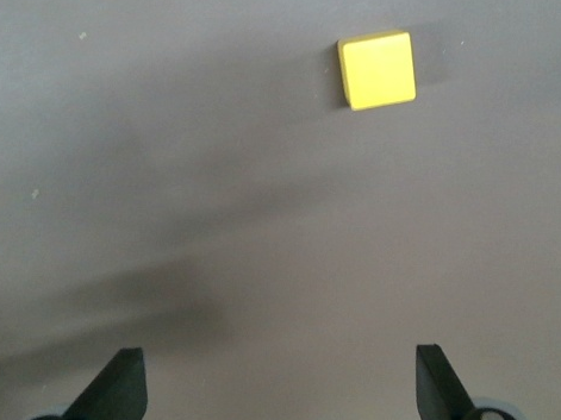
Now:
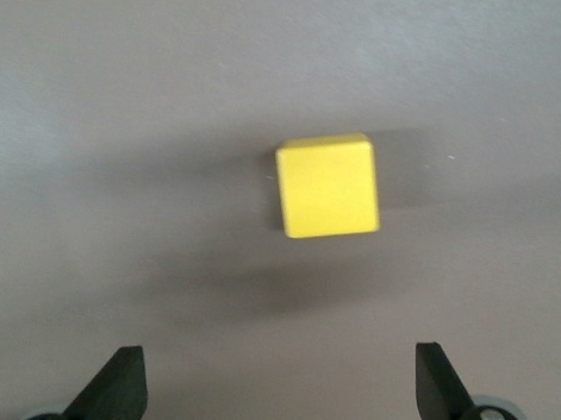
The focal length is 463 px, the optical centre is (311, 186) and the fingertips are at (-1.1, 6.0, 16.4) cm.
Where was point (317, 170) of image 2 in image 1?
[371, 58]
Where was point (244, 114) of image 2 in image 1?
[304, 20]
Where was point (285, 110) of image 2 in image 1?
[336, 14]
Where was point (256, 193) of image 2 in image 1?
[316, 83]
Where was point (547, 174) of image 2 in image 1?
[535, 50]
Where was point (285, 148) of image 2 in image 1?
[344, 43]
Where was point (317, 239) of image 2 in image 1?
[370, 111]
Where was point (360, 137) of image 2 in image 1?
[399, 30]
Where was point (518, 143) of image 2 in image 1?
[513, 27]
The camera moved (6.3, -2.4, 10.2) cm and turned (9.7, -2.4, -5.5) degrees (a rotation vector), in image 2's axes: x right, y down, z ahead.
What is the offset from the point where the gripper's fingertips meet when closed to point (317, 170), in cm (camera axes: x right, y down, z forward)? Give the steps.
Same point in image 1: (371, 58)
Lens distortion: small
With the camera's turn undone = (371, 58) rotated by (-9.7, 2.4, 5.5) degrees = (397, 146)
Shift in x = 397 - 317 = 80 px
Pixels from centre = 397 - 311 = 86 px
Depth = (focal length * move right - pixels from centre * move ahead) / shift = (463 * 6.3 - 86 * 10.2) / 80 = (2916.9 - 877.2) / 80 = 2039.7 / 80 = 25.5 cm
Right of the camera = (x - centre x) * depth / focal length = (317 - 311) * 25.5 / 463 = 0.3 cm
Down from the camera = (y - centre y) * depth / focal length = (170 - 186) * 25.5 / 463 = -0.9 cm
From the fingertips = (right, down, depth) - fingertips = (0.3, -0.9, 25.5) - (-1.1, 6.0, 16.4) = (1.4, -6.9, 9.1) cm
Between the fingers? no
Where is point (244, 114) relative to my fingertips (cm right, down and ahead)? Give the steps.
Same point in image 1: (304, 20)
Lens distortion: small
With the camera's turn undone = (304, 20) rotated by (-9.7, 2.4, 5.5) degrees = (335, 105)
Shift in x = 335 - 244 = 91 px
Pixels from centre = 335 - 311 = 24 px
Depth = (focal length * move right - pixels from centre * move ahead) / shift = (463 * 6.3 - 24 * 10.2) / 91 = (2916.9 - 244.8) / 91 = 2672.1 / 91 = 29.4 cm
Right of the camera = (x - centre x) * depth / focal length = (244 - 311) * 29.4 / 463 = -4.3 cm
Down from the camera = (y - centre y) * depth / focal length = (114 - 186) * 29.4 / 463 = -4.6 cm
From the fingertips = (right, down, depth) - fingertips = (-4.3, -4.6, 29.4) - (-1.1, 6.0, 16.4) = (-3.2, -10.6, 13.0) cm
Between the fingers? no
